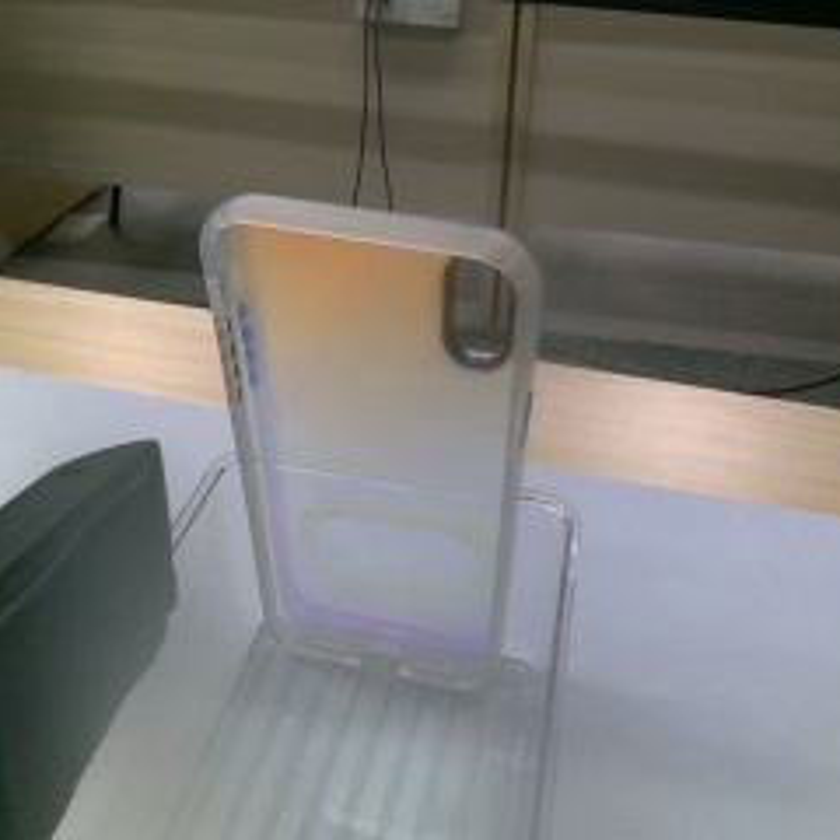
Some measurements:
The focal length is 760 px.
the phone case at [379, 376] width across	7.3cm
